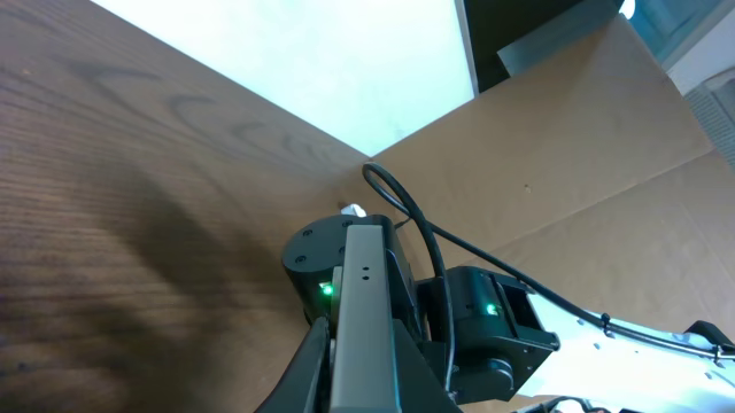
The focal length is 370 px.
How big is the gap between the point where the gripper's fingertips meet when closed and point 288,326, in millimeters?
353

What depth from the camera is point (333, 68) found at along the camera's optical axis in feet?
2.224

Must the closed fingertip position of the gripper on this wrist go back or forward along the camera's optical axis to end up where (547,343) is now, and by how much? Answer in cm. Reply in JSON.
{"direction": "forward", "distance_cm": 14.0}

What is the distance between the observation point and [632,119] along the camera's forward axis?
0.907 metres

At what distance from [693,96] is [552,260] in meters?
2.324

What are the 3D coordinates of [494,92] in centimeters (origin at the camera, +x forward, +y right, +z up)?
(104.9, 35.2, 32.5)

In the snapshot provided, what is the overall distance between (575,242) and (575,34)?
0.558m

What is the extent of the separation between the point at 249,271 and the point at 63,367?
0.198m

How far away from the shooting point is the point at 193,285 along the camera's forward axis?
32.7cm

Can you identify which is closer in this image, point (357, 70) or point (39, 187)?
point (39, 187)

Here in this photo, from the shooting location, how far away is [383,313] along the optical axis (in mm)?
85

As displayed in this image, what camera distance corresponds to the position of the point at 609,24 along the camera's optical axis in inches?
37.22

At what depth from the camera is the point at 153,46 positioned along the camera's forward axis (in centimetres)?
44.0

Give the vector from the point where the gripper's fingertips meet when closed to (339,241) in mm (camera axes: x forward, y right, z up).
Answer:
(131, -17, 13)

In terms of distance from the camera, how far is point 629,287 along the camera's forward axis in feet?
2.897

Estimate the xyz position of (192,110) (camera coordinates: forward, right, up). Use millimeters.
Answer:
(452, -216, 118)

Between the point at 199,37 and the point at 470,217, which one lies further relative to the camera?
the point at 470,217

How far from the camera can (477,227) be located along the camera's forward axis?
1027mm

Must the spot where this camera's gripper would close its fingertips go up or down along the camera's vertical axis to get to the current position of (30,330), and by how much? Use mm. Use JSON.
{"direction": "down", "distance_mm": 36}

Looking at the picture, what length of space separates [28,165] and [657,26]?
3.129 m

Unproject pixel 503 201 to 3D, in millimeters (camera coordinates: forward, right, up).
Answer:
(1009, 362, 17)

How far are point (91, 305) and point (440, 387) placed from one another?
26.7cm

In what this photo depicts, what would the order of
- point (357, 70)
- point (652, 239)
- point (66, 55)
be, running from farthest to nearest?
point (652, 239), point (357, 70), point (66, 55)

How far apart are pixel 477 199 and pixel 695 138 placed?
51.4 centimetres

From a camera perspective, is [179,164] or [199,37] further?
[199,37]

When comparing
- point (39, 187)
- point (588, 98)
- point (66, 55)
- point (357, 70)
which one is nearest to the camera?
point (39, 187)

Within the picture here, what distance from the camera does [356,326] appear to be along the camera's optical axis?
0.080 meters
